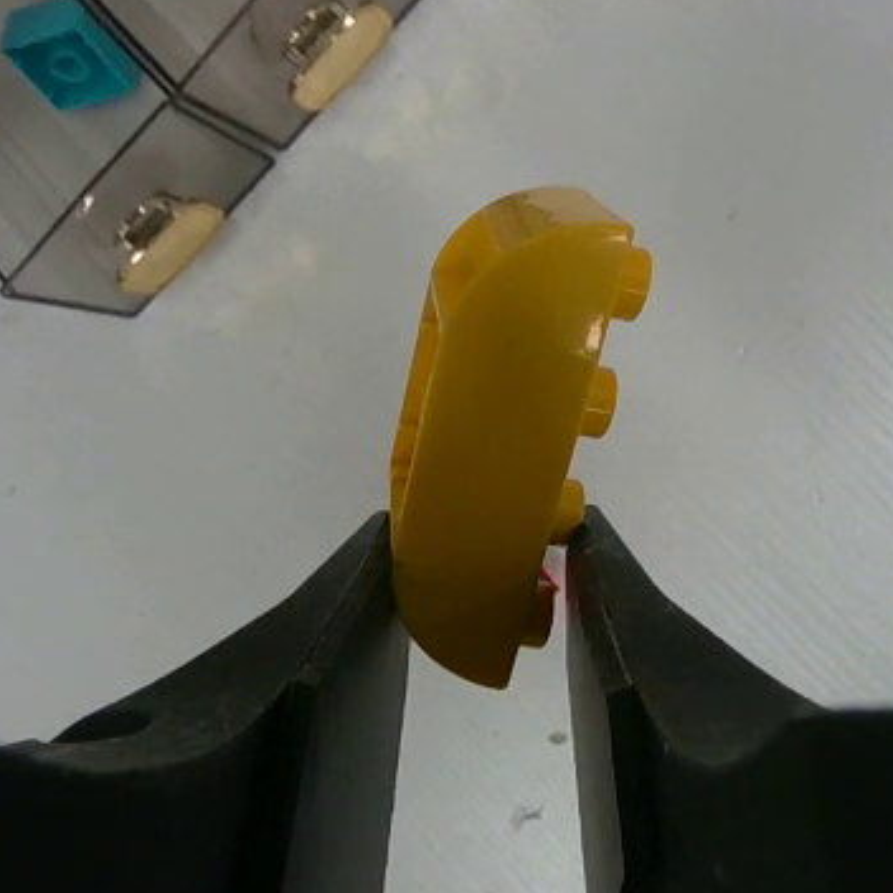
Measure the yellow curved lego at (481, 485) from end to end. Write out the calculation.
Actual size ~ 6.3 cm
Endpoints: (433, 656), (566, 188)
Apparent size = sqrt((566 - 433)**2 + (656 - 188)**2) = 487 px
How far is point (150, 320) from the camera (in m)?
0.36
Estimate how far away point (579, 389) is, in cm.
11.7
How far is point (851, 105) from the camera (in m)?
0.30
